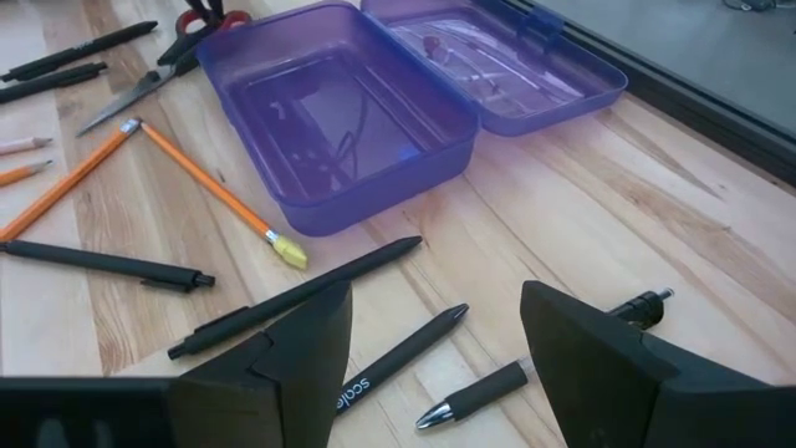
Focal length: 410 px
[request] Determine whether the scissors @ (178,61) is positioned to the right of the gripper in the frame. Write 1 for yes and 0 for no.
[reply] 0
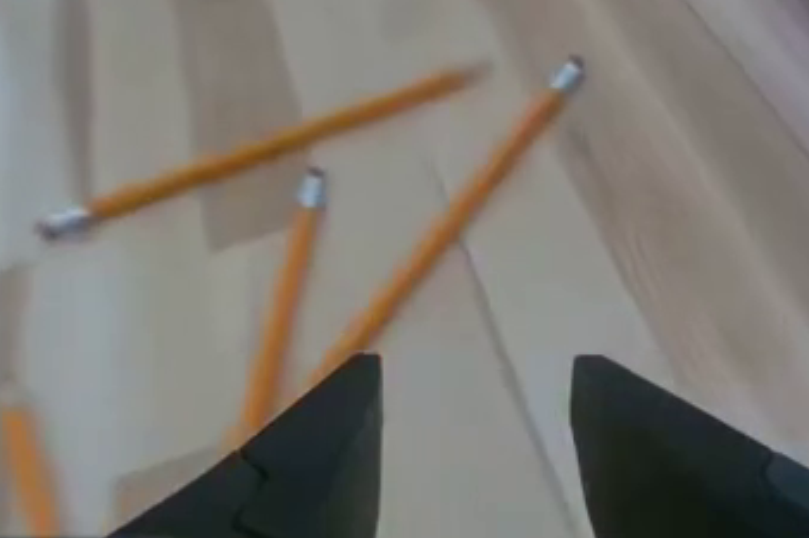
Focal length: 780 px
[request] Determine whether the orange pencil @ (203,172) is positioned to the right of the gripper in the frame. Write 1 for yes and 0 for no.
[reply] 0
